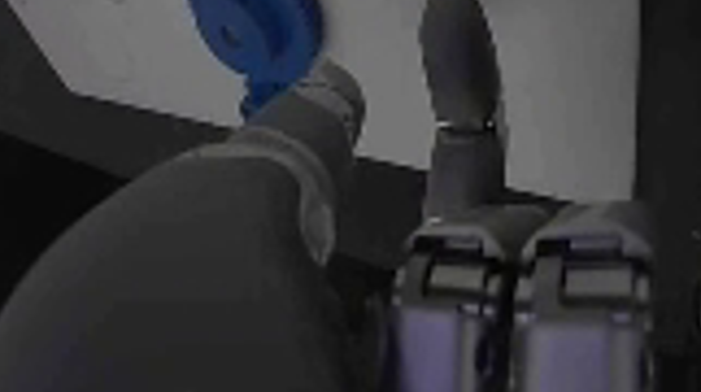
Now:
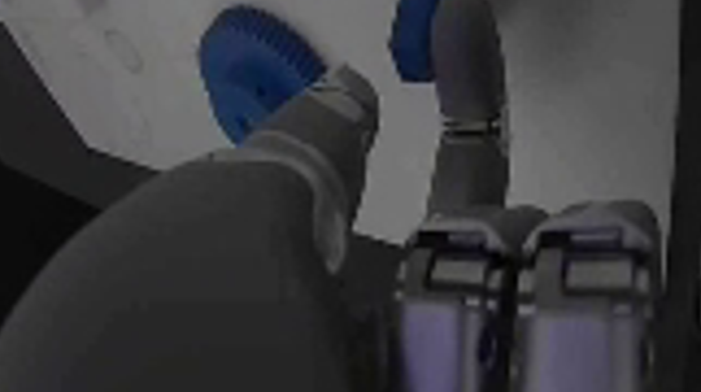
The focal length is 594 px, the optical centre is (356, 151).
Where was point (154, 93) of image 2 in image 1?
[138, 24]
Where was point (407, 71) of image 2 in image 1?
out of view
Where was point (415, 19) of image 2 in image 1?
out of view
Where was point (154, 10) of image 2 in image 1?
out of view
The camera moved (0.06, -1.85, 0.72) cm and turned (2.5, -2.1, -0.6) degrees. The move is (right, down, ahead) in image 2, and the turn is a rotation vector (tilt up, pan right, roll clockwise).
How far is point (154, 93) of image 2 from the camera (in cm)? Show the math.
Same point in image 1: (138, 24)
Lens distortion: too large to triangulate
Depth ≈ 29.9 cm
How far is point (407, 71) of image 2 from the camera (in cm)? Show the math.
Same point in image 1: out of view, so can't triangulate
Depth ≈ 14.6 cm
